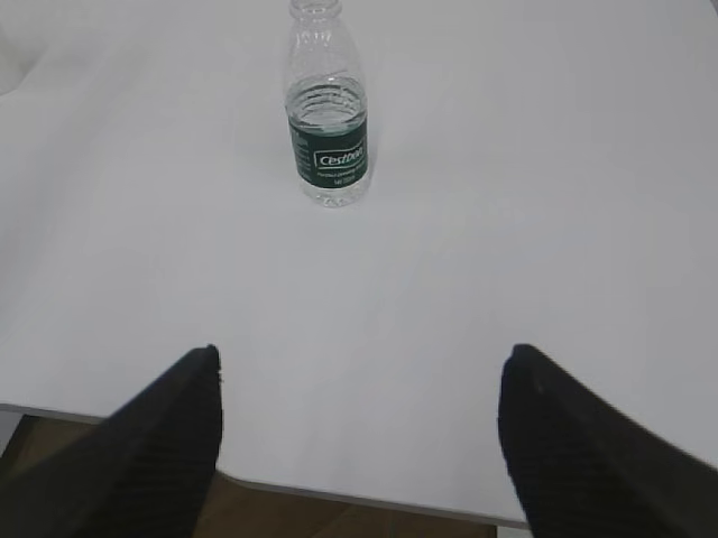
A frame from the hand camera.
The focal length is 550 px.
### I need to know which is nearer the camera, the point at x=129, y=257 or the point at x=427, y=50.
The point at x=129, y=257

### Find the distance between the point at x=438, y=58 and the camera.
~57.5 cm

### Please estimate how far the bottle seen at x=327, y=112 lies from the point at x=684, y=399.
~29.5 cm

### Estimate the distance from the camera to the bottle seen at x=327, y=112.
~38.4 cm

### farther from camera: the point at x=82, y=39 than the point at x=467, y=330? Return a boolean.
True

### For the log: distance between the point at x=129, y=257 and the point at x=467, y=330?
~26.1 cm

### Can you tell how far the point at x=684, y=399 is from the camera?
~34.3 cm

